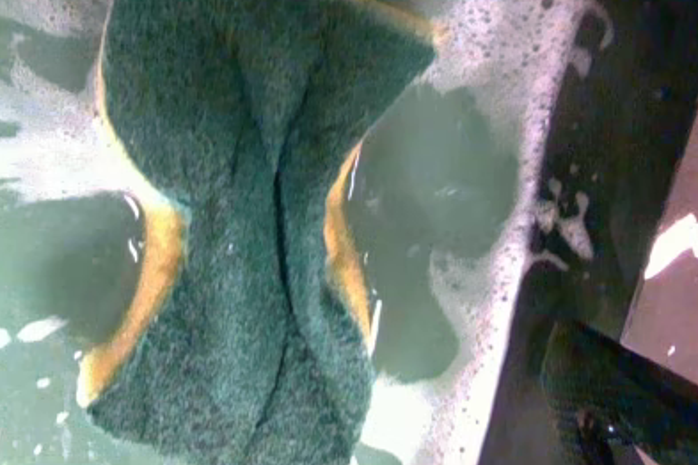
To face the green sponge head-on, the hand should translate 0 cm to the left and 3 cm up.
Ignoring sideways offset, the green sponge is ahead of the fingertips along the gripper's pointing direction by 3 cm.
